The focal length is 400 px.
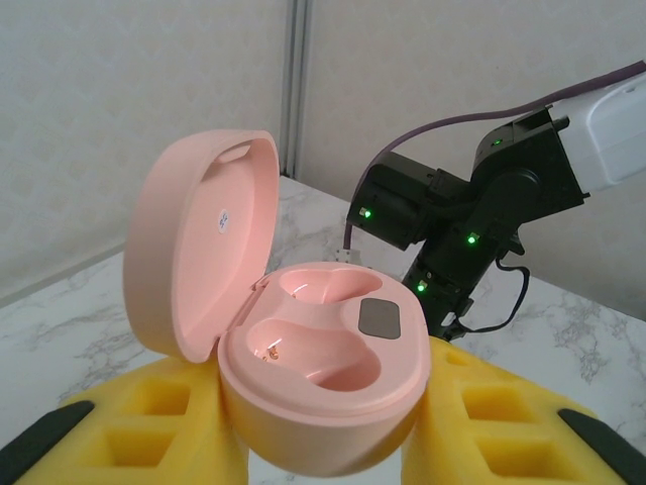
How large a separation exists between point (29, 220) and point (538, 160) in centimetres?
55.1

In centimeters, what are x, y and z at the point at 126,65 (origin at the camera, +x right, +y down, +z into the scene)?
(-24.9, -22.8, 50.6)

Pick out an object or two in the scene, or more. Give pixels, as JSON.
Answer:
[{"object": "single pink charging case", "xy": [323, 374]}, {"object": "case lid", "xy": [197, 253]}]

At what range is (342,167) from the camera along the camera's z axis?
0.84 m

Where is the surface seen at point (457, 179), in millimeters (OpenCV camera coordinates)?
(119, -54, 343)

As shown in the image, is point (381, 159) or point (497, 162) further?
point (381, 159)

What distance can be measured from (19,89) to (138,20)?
16.7 cm

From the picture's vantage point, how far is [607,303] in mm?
659

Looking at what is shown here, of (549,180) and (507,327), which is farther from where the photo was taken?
(507,327)

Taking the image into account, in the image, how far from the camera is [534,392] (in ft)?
0.22

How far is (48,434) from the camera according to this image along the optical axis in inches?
2.15

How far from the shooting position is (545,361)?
486 millimetres

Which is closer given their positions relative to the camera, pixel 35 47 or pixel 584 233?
pixel 35 47

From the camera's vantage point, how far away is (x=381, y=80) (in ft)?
2.37

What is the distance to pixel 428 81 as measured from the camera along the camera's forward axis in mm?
675

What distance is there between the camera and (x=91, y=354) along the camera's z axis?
16.61 inches

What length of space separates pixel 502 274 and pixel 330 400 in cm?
64.0

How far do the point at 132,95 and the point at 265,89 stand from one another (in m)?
0.29
